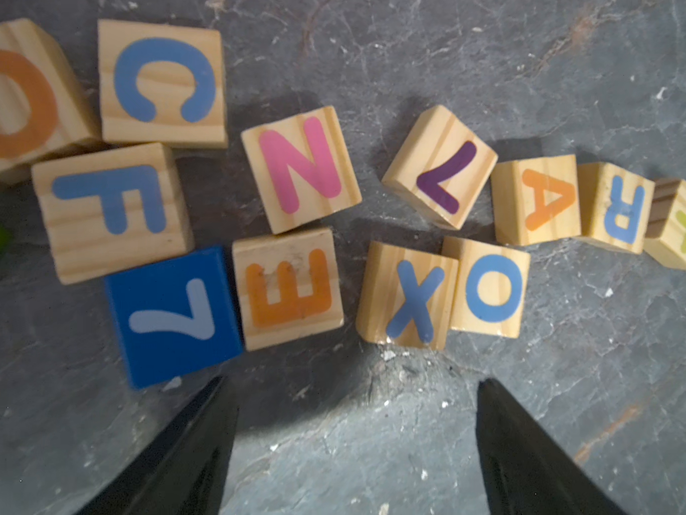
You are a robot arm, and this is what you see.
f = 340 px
To turn away from the cube at pixel x=160, y=63, should the wrist camera pan right or left?
Answer: Right
If the gripper moved sideways into the cube at pixel x=160, y=63, which side of the gripper, right or left, would trail behind the contact, as the camera sees it?
Answer: Right
